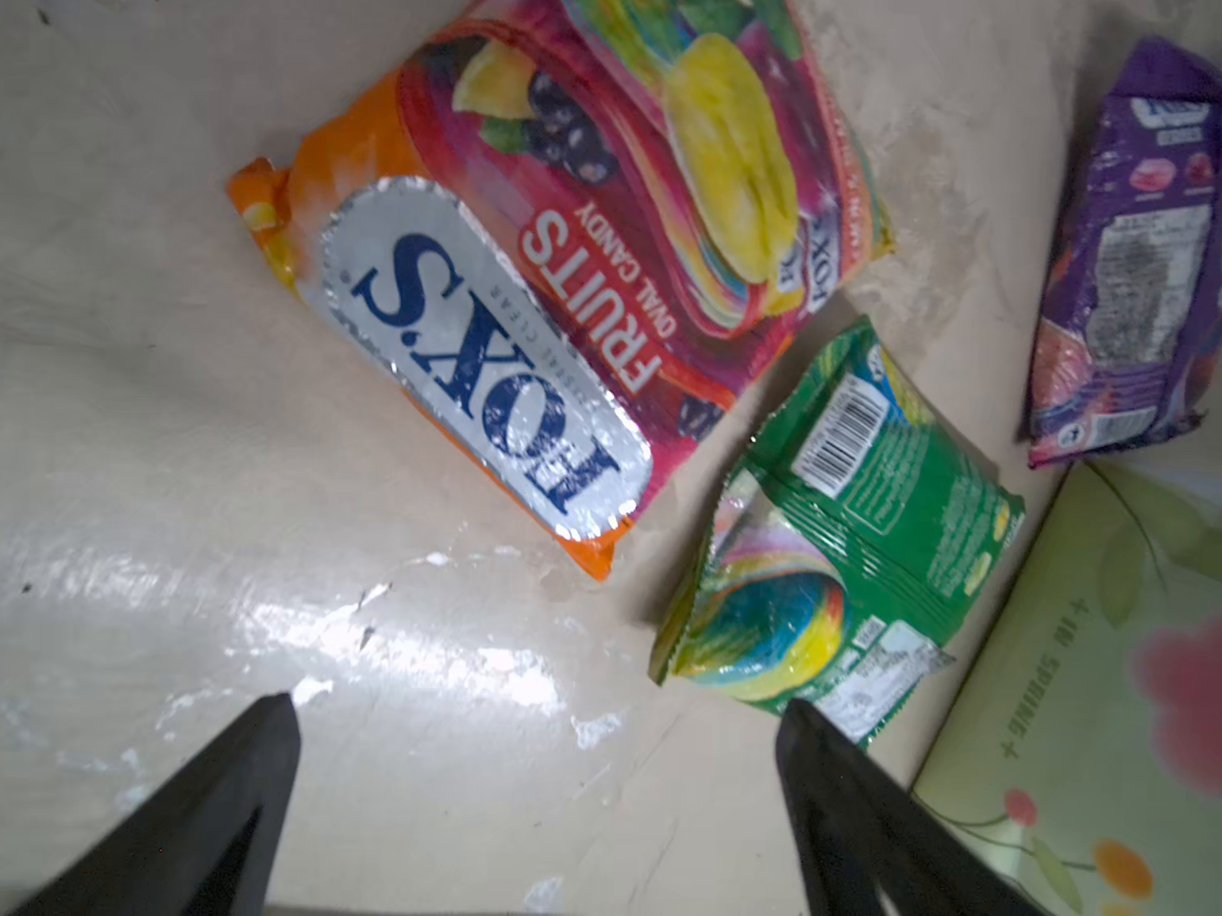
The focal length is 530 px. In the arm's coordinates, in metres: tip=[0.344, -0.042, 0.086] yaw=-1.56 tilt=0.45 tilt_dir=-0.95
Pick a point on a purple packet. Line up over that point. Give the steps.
Purple packet: pixel (1163, 219)
Where the gripper would land: (438, 553)
Gap right in the picture: about 0.291 m
Gap up in the picture: about 0.099 m
Picture right, in the arm's axes = (cos(yaw), sin(yaw)) = (cos(-1.56), sin(-1.56)) = (0.011, -1.000)
Picture up, in the arm's axes = (-sin(yaw), cos(yaw)) = (1.000, 0.011)
Move = gap right * picture right + gap up * picture up = 0.291 * (0.011, -1.000) + 0.099 * (1.000, 0.011) = (0.102, -0.290) m
Goal = tip + move = (0.344, -0.042) + (0.102, -0.290) = (0.446, -0.332) m
Distance to move = sqrt(0.102^2 + (-0.290)^2) = 0.307 m
Lined up before moving (within 0.02 m)? 0.307 >= 0.02, so no
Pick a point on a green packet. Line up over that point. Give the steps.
Green packet: pixel (857, 540)
Where the gripper would land: (438, 553)
Gap right in the picture: about 0.139 m
Gap up in the picture: about -0.008 m, ignoring height (the point only appears above the landing spot because of the viewpoint)
Picture right, in the arm's axes = (cos(yaw), sin(yaw)) = (cos(-1.56), sin(-1.56)) = (0.011, -1.000)
Picture up, in the arm's axes = (-sin(yaw), cos(yaw)) = (1.000, 0.011)
Move = gap right * picture right + gap up * picture up = 0.139 * (0.011, -1.000) + (-0.008) * (1.000, 0.011) = (-0.006, -0.139) m
Goal = tip + move = (0.344, -0.042) + (-0.006, -0.139) = (0.338, -0.181) m
Distance to move = sqrt((-0.006)^2 + (-0.139)^2) = 0.139 m
Lined up before moving (within 0.02 m)? 0.139 >= 0.02, so no
